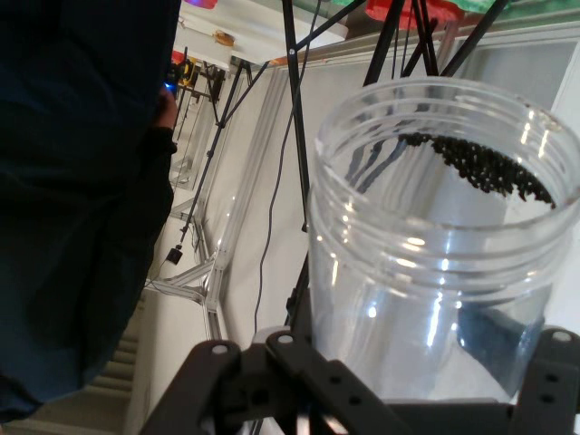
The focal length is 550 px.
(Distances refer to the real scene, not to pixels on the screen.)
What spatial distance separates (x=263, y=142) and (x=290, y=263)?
3.414ft

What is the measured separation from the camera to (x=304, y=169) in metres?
0.986

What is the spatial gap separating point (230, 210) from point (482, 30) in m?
2.775

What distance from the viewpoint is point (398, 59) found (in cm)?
129.4

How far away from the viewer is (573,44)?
83.0cm

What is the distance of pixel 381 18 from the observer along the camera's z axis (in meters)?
1.210

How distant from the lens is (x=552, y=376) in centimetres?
11.6

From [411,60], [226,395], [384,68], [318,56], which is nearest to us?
[226,395]

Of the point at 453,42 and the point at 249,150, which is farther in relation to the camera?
the point at 249,150

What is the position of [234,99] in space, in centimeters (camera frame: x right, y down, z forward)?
(-38.6, -84.4, 384.7)

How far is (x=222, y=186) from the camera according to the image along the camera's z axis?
397.2 centimetres

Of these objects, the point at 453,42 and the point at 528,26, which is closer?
the point at 528,26

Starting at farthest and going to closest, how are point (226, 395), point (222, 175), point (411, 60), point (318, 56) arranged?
point (222, 175), point (318, 56), point (411, 60), point (226, 395)

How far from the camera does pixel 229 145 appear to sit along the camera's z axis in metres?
3.960

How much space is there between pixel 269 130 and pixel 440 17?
213.6 centimetres

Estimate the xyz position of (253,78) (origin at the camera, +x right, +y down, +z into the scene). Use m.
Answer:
(-0.227, -0.890, 3.460)

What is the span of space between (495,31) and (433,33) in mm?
197

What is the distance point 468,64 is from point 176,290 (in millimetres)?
3433

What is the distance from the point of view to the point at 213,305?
12.462 ft

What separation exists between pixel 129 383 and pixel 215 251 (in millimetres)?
2788

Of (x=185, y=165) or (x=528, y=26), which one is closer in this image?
(x=528, y=26)

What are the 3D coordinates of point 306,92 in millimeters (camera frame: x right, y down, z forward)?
(69, -506, 2193)

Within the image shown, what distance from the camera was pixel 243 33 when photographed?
1791mm
